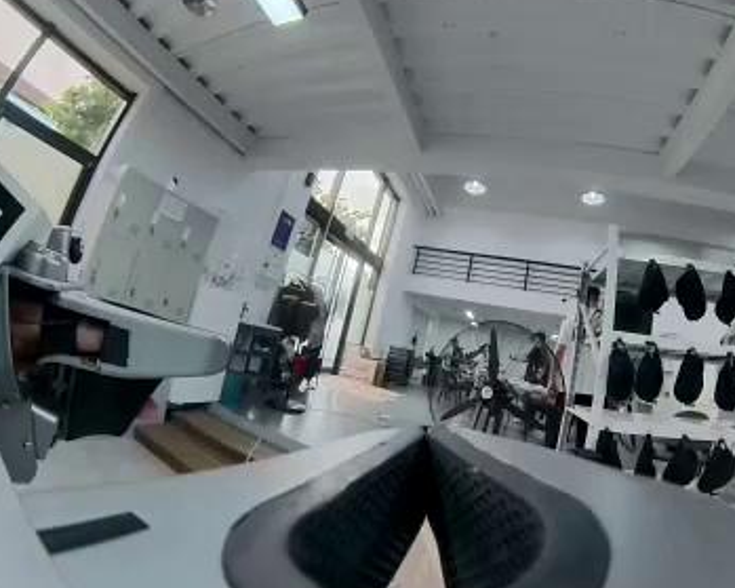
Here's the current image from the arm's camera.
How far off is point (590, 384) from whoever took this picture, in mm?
about 1695 mm
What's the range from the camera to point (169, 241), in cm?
about 230.3 cm
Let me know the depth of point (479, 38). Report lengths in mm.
about 1413 mm
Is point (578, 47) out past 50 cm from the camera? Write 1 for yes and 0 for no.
1
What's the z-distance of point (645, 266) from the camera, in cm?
about 124.1 cm
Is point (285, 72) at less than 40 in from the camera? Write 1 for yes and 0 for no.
0
